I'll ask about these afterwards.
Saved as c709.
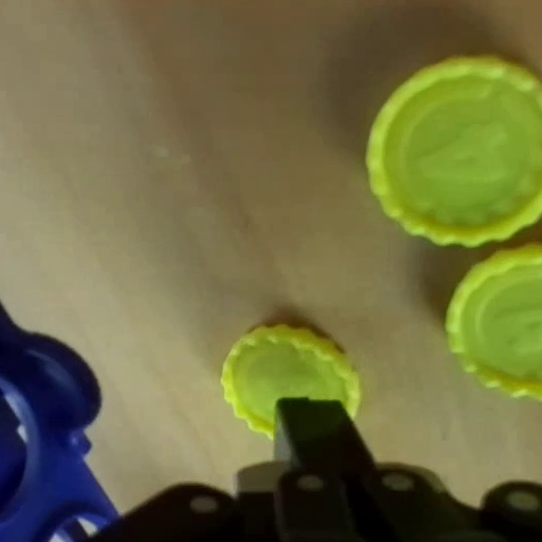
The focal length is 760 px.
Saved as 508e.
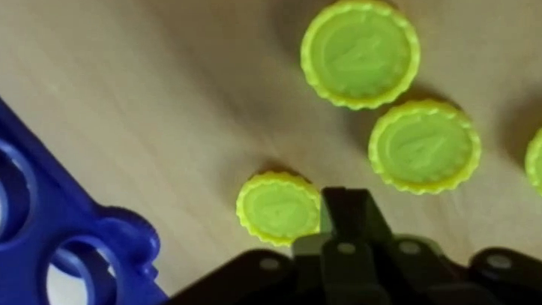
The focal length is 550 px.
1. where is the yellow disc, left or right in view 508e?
right
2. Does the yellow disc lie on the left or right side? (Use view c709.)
right
